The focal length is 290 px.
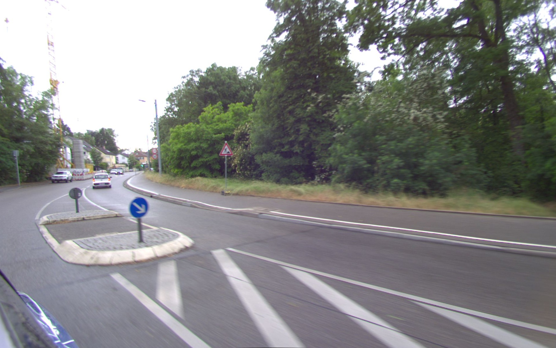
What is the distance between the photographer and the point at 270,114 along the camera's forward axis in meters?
21.2

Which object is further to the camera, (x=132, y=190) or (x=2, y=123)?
(x=2, y=123)

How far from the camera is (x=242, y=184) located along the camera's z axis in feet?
64.8

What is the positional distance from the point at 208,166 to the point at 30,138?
2548cm

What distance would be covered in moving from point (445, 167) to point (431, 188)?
1.23m

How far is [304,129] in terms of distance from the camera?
1733 cm

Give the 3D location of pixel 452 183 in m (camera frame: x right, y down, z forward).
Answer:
(7.19, 0.42, 11.63)

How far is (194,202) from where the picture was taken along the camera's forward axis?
48.5ft

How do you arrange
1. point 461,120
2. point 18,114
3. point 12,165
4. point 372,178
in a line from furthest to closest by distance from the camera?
point 18,114 → point 12,165 → point 461,120 → point 372,178

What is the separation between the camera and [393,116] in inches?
550

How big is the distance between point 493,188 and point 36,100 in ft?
180

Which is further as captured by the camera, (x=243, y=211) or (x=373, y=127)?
(x=373, y=127)

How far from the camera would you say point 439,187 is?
12.9 metres

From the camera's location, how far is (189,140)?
2592 centimetres

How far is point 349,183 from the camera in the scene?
15026mm

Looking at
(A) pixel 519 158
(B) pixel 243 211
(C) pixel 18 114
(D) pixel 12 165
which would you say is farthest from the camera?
(C) pixel 18 114

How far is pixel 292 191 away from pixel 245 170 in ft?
34.7

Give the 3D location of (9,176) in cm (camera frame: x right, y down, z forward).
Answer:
(-3077, 38, 3360)

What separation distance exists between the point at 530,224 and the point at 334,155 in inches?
417

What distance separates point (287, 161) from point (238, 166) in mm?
8579

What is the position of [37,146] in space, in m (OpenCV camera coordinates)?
(-32.37, -3.60, 39.64)

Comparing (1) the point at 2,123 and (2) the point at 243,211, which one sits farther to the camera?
(1) the point at 2,123

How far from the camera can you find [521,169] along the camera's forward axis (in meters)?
16.5
